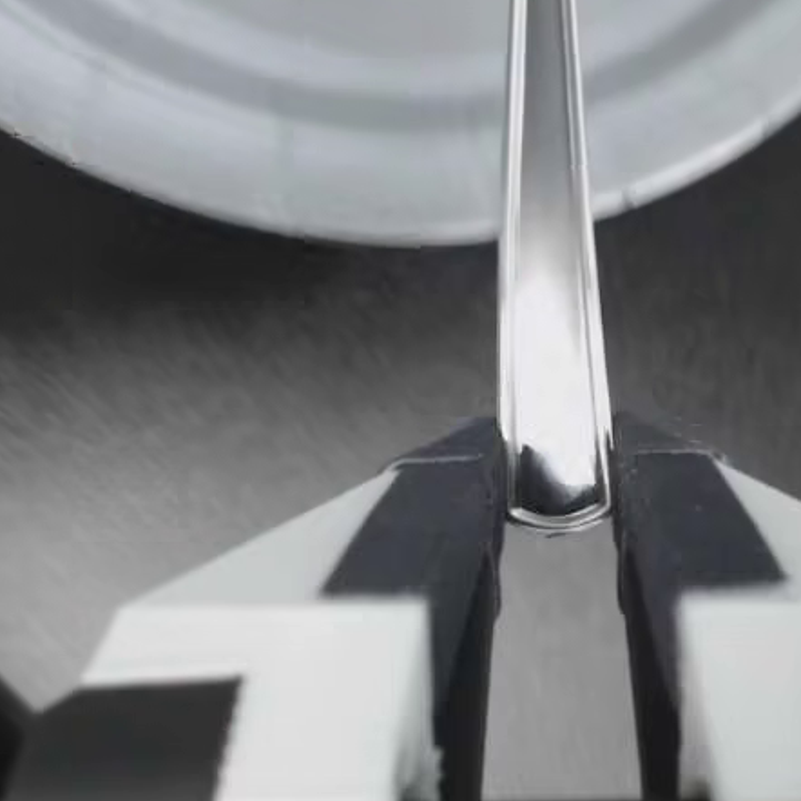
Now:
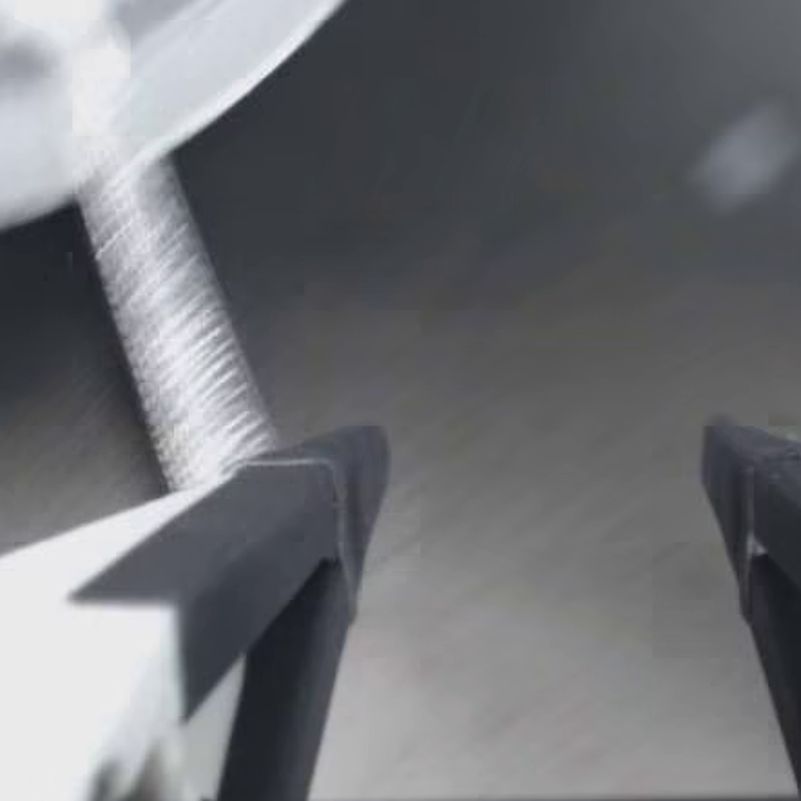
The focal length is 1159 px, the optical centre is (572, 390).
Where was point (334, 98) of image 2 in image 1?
[768, 202]
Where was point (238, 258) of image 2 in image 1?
[639, 335]
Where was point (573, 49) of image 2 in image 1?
out of view
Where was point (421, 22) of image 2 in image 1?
out of view
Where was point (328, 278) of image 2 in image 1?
[715, 370]
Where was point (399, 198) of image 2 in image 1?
out of view
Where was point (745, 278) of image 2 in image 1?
out of view
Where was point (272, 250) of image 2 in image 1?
[672, 335]
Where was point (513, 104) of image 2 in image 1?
out of view
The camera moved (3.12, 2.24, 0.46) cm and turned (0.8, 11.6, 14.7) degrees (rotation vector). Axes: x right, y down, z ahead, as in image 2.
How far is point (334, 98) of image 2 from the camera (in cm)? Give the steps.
Same point in image 1: (768, 202)
Lens distortion: small
Without the rotation = (768, 202) rotated by (-0.8, -11.6, -14.7) degrees = (483, 207)
Shift in x = 483 - 334 = 149 px
Pixels from centre = 483 - 572 = -89 px
Depth = (focal length * move right - pixels from centre * move ahead) / shift = (1159 * 3.12 - (-89) * 0.46) / 149 = (3616.08 - (-40.94)) / 149 = 3657.02 / 149 = 24.5 cm
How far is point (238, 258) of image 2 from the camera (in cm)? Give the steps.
Same point in image 1: (639, 335)
Lens distortion: small
Without the rotation = (639, 335) rotated by (-0.8, -11.6, -14.7) degrees = (391, 366)
Shift in x = 391 - 238 = 153 px
Pixels from centre = 391 - 572 = -181 px
Depth = (focal length * move right - pixels from centre * move ahead) / shift = (1159 * 3.12 - (-181) * 0.46) / 153 = (3616.08 - (-83.26)) / 153 = 3699.34 / 153 = 24.2 cm
